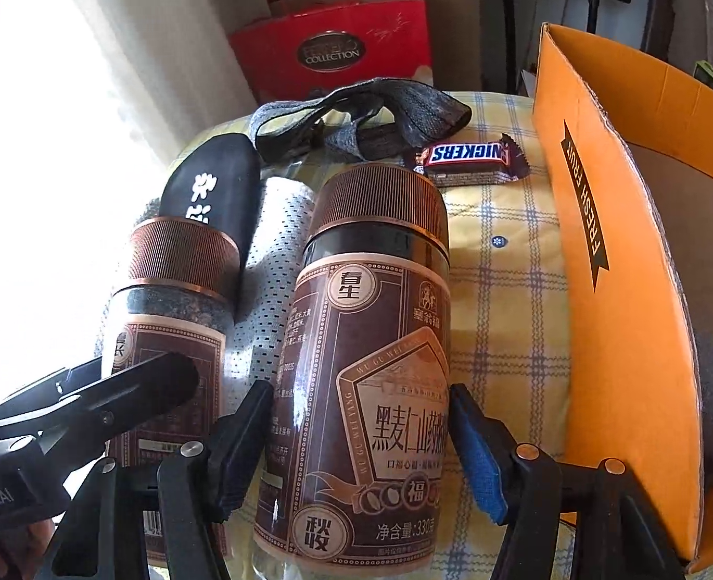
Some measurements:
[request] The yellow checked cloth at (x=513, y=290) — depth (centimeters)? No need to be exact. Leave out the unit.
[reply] 15
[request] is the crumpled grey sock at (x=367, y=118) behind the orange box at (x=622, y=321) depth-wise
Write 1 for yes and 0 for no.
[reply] 1
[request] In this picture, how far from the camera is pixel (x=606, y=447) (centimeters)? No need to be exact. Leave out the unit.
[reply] 7
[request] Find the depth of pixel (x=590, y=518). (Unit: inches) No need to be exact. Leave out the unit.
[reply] 2
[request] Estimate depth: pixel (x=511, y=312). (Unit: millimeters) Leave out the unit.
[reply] 147
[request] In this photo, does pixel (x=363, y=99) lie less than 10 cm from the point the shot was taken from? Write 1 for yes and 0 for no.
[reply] 0
